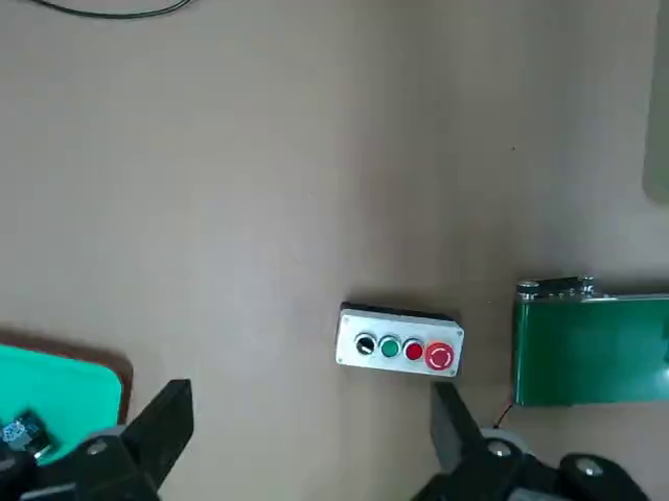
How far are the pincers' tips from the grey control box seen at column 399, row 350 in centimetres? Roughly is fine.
41
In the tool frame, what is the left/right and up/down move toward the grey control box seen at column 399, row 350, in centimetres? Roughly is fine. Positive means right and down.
[9, 12]
